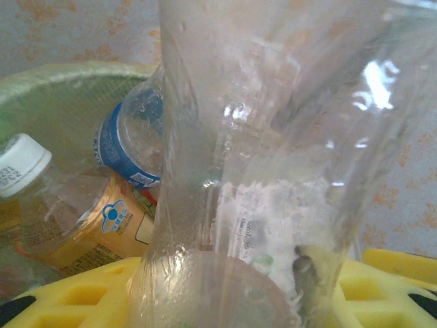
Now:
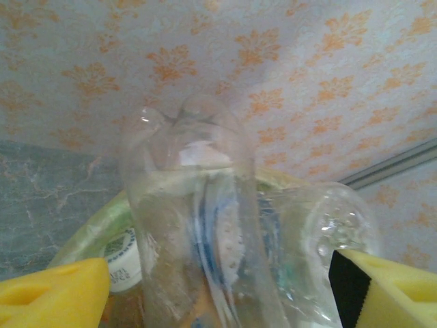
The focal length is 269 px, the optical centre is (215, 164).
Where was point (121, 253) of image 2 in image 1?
moved
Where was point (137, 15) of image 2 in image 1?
out of view
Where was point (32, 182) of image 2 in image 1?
out of view
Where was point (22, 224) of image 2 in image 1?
out of view
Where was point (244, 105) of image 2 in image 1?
[148, 46]
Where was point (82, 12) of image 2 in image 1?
out of view
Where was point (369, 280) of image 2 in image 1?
on the gripper
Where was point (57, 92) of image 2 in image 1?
out of view
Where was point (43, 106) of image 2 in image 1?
out of view
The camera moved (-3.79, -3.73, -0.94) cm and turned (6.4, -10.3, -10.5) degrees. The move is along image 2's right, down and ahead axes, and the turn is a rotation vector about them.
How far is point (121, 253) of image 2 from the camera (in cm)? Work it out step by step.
Same point in image 1: it moved, so can't triangulate
Depth by eye ≈ 9.9 cm
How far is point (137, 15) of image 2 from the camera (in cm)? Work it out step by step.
Same point in image 1: out of view, so can't triangulate
Depth by eye ≈ 24.1 cm
